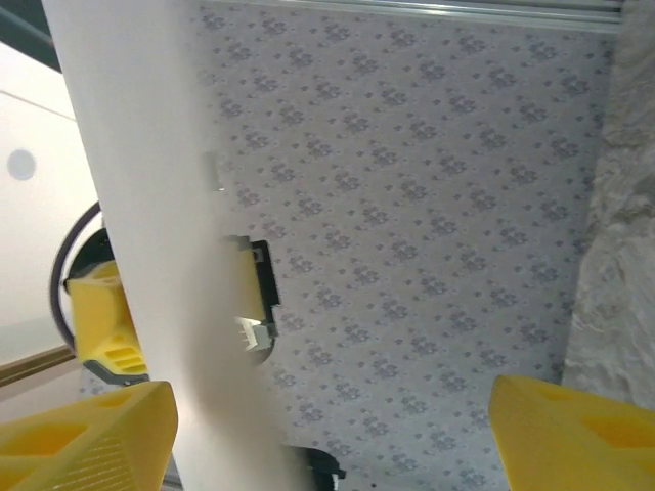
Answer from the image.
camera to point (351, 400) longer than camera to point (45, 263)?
No

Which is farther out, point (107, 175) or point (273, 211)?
Point (273, 211), it's more distant.

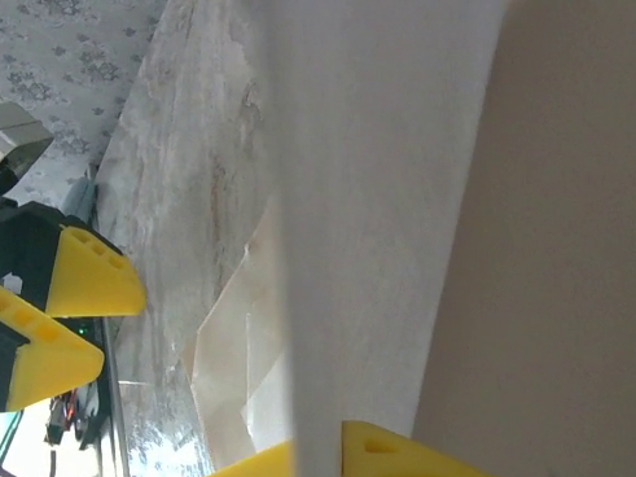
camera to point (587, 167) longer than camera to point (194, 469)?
No

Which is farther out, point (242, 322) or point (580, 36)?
Point (242, 322), it's more distant.

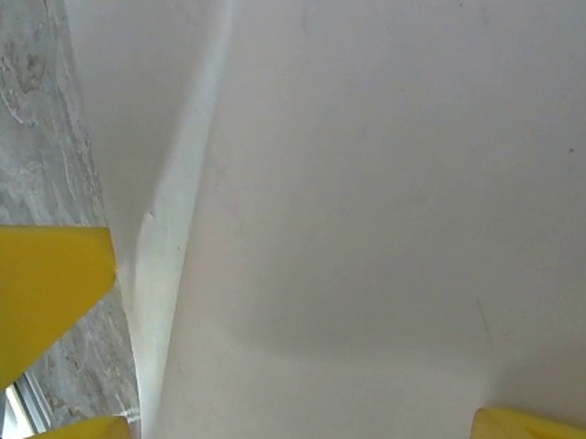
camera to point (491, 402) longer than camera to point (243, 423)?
No

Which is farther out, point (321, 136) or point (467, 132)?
Point (321, 136), it's more distant.

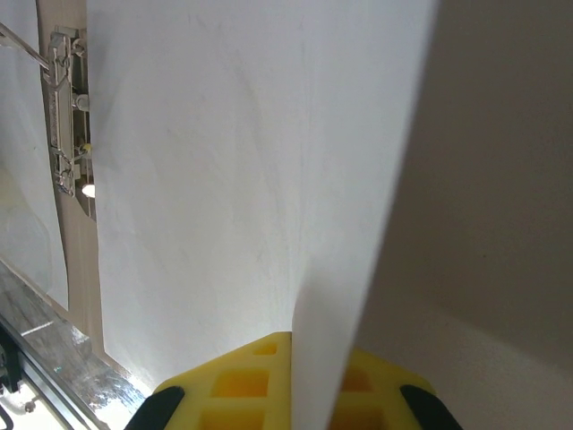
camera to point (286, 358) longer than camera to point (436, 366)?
No

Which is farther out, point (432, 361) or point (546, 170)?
Point (432, 361), it's more distant.

